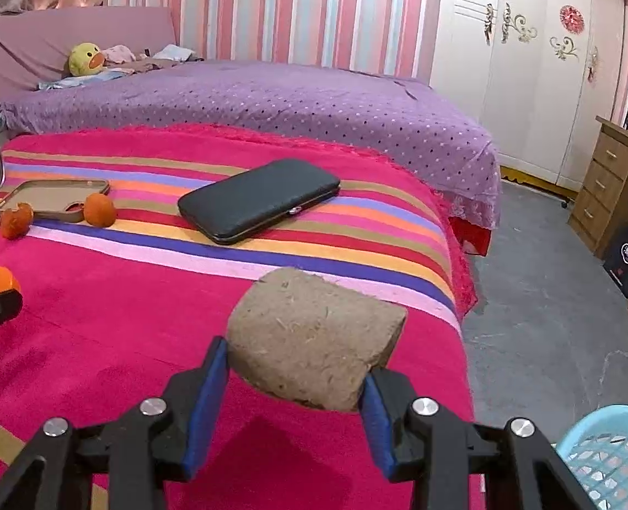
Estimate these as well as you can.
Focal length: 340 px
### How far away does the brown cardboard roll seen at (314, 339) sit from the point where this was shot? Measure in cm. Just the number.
10.3

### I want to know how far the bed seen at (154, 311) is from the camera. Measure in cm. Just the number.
19.9

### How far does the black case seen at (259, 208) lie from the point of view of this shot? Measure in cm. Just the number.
28.8

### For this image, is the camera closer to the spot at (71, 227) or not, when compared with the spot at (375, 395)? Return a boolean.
false

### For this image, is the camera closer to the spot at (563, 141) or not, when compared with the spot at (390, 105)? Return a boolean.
false

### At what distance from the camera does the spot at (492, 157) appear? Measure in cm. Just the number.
88.8

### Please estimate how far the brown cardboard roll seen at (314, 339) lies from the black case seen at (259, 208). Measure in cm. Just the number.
20.2

